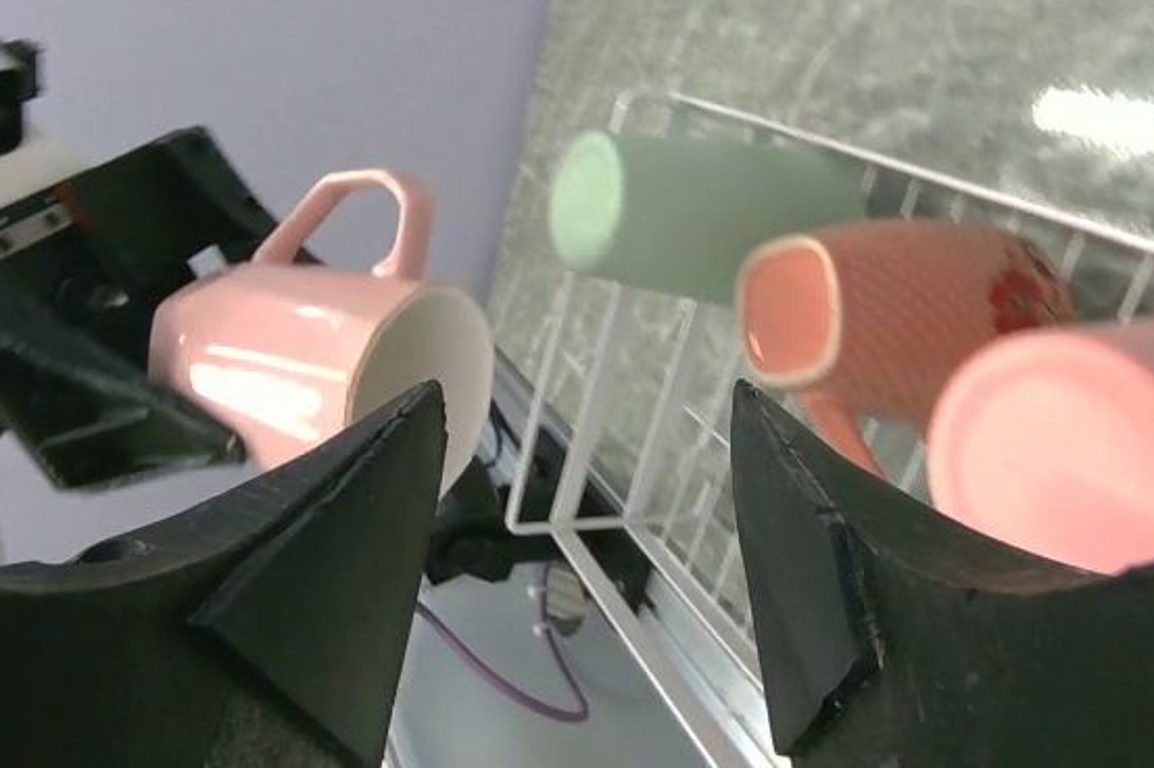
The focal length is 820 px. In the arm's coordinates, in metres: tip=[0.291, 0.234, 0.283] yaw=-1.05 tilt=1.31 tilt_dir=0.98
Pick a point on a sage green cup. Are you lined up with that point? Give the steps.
Sage green cup: at (664, 216)
Where the gripper would land if lowered straight down: (926, 413)
Error right in the image ≈ -0.134 m
Error up in the image ≈ 0.084 m
Image right, in the arm's axes = (cos(yaw), sin(yaw)) = (cos(-1.05), sin(-1.05)) = (0.498, -0.867)
Image up, in the arm's axes = (-sin(yaw), cos(yaw)) = (0.867, 0.498)
Move = error right × image right + error up × image up = -0.134 × (0.498, -0.867) + 0.084 × (0.867, 0.498) = (0.006, 0.158) m
Target = tip + move = (0.291, 0.234) + (0.006, 0.158) = (0.297, 0.392) m
Length of the move = √(0.006² + 0.158²) = 0.158 m
Lined up (within 0.02 m)? 0.158 ≥ 0.02, so no
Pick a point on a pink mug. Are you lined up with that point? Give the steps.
Pink mug: at (289, 351)
Where the gripper would land if lowered straight down: (926, 413)
Error right in the image ≈ -0.148 m
Error up in the image ≈ 0.021 m
Image right, in the arm's axes = (cos(yaw), sin(yaw)) = (cos(-1.05), sin(-1.05)) = (0.498, -0.867)
Image up, in the arm's axes = (-sin(yaw), cos(yaw)) = (0.867, 0.498)
Move = error right × image right + error up × image up = -0.148 × (0.498, -0.867) + 0.021 × (0.867, 0.498) = (-0.055, 0.139) m
Target = tip + move = (0.291, 0.234) + (-0.055, 0.139) = (0.236, 0.373) m
Length of the move = √((-0.055)² + 0.139²) = 0.149 m
Lined up (within 0.02 m)? 0.149 ≥ 0.02, so no
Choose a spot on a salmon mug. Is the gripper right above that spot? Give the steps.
Salmon mug: at (858, 316)
Where the gripper would land if lowered straight down: (926, 413)
Error right in the image ≈ -0.046 m
Error up in the image ≈ 0.032 m
Image right, in the arm's axes = (cos(yaw), sin(yaw)) = (cos(-1.05), sin(-1.05)) = (0.498, -0.867)
Image up, in the arm's axes = (-sin(yaw), cos(yaw)) = (0.867, 0.498)
Move = error right × image right + error up × image up = -0.046 × (0.498, -0.867) + 0.032 × (0.867, 0.498) = (0.005, 0.056) m
Target = tip + move = (0.291, 0.234) + (0.005, 0.056) = (0.296, 0.290) m
Length of the move = √(0.005² + 0.056²) = 0.056 m
Lined up (within 0.02 m)? 0.056 ≥ 0.02, so no
